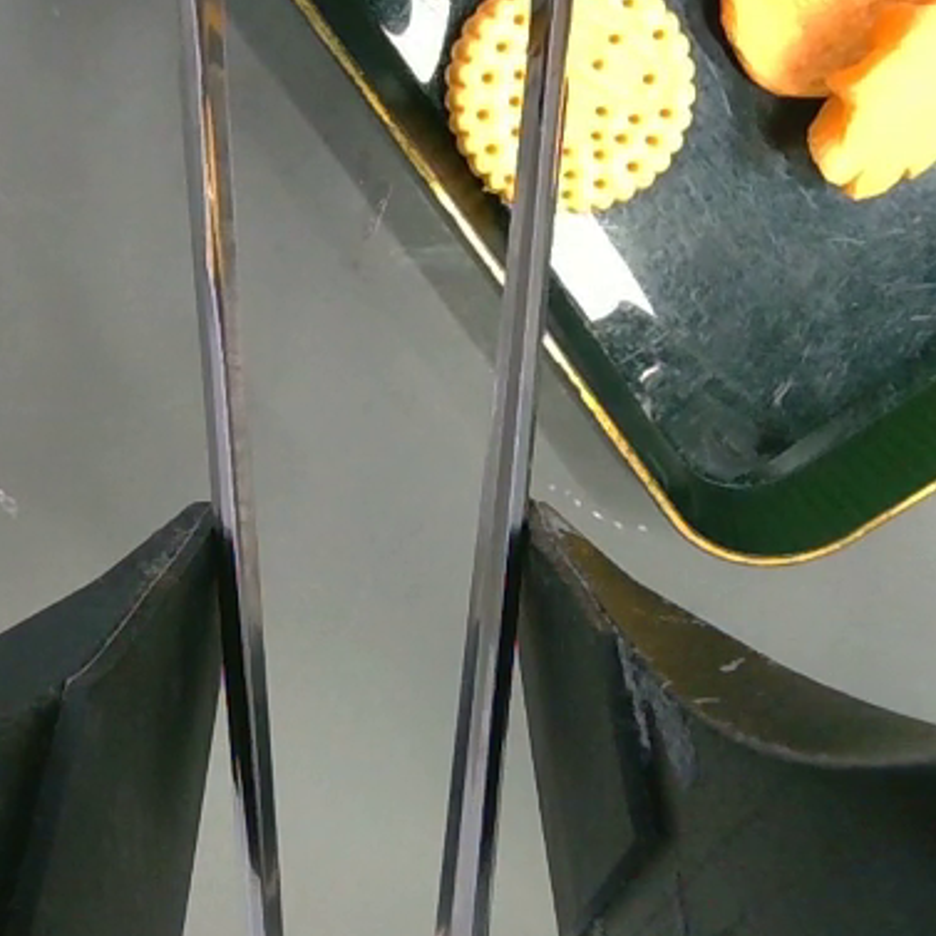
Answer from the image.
**Question:** In this photo, is the dotted cookie at column 629, row 60 on the left or the right side of the gripper?
A: right B: left
**Answer:** A

**Question:** To place the dotted cookie at column 629, row 60 at the scalloped orange flower cookie at column 932, row 78, which direction across the image would it travel, left or right?
A: right B: left
**Answer:** A

